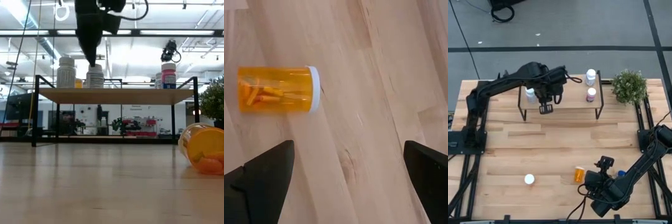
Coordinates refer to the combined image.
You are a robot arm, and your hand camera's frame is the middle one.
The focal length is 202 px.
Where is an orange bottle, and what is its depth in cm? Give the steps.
Location: (278, 90)
Edge pixels: (238, 90), (320, 89)
Size in the image = sqrt((320 - 238)**2 + (90 - 89)**2) = 82 px
Actual size ~ 7.1 cm
Depth = focal length * actual size / size in the image = 202 * 7.1 / 82 = 17.5 cm
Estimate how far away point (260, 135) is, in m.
0.192
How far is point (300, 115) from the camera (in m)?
0.211
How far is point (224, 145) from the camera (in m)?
0.178
